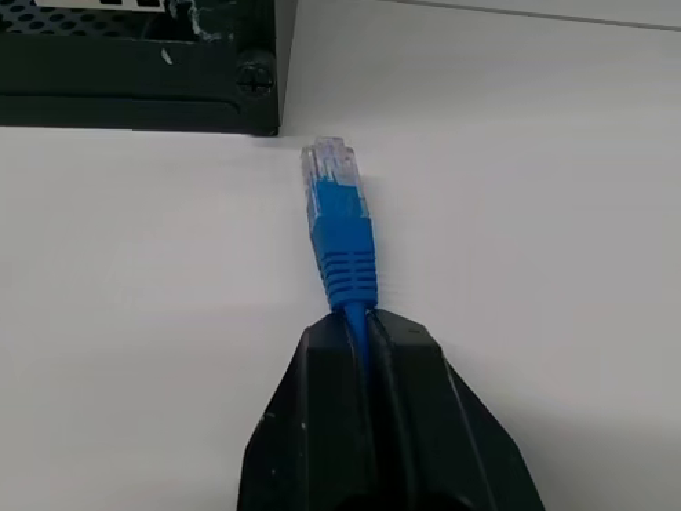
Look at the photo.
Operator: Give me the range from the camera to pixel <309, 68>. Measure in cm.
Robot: around 16.7 cm
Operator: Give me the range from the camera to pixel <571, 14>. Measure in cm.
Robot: around 18.8 cm
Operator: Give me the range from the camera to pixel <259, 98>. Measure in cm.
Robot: around 13.8 cm
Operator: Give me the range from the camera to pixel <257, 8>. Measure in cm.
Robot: around 12.3 cm
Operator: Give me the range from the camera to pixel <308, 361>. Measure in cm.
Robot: around 7.5 cm
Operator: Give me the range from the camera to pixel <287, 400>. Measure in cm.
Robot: around 7.0 cm
